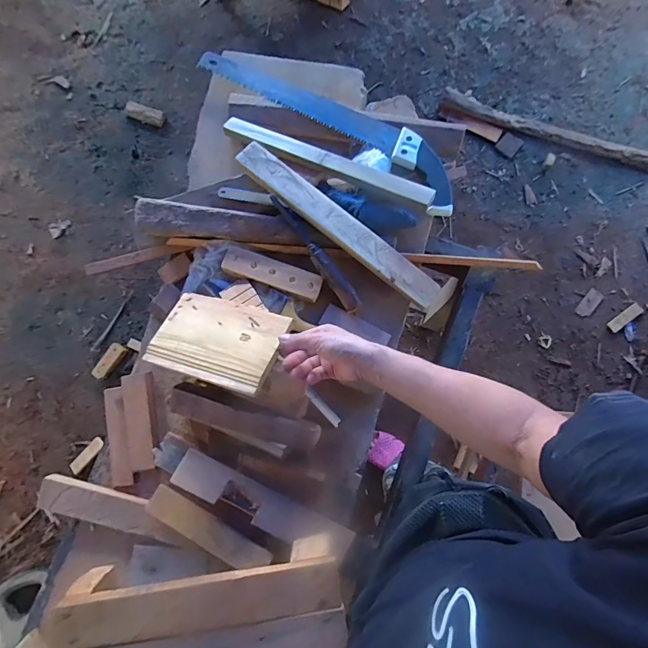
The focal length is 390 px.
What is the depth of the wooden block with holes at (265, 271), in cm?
63.6
